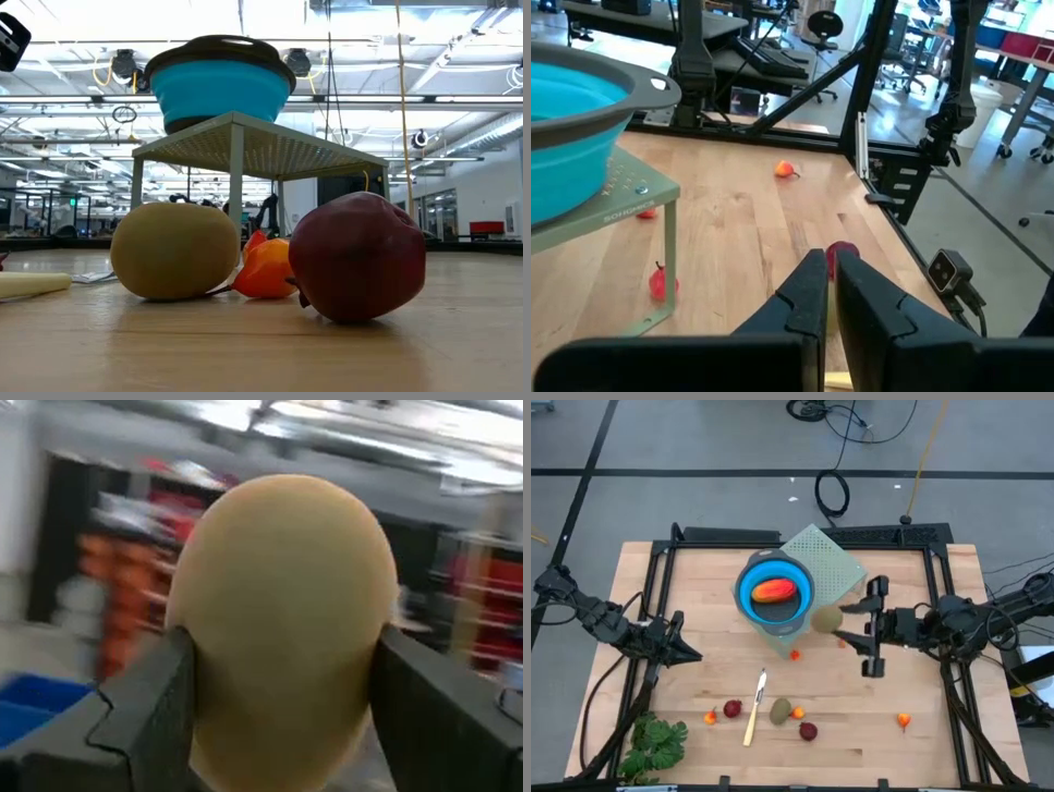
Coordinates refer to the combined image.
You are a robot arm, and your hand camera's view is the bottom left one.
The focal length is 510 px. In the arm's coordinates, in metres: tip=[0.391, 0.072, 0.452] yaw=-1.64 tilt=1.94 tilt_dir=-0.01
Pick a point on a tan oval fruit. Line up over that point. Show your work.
Tan oval fruit: at (283, 628)
Where the gripper would land: (256, 784)
Error right in the picture ≈ -0.001 m
Error up in the picture ≈ -0.014 m, after correcting for the viewing angle (in raw pixels, the point is above the landing spot)
Picture right, in the arm's axes = (cos(yaw), sin(yaw)) = (cos(-1.64), sin(-1.64)) = (-0.069, -0.998)
Picture up, in the arm's axes = (-sin(yaw), cos(yaw)) = (0.998, -0.069)
Move = error right × picture right + error up × picture up = -0.001 × (-0.069, -0.998) + (-0.014) × (0.998, -0.069) = (-0.014, 0.002) m
Goal = tip + move = (0.391, 0.072) + (-0.014, 0.002) = (0.377, 0.074) m
Distance to move = √((-0.014)² + 0.002²) = 0.014 m
Lined up already (within 0.02 m)? 0.014 < 0.02, so yes
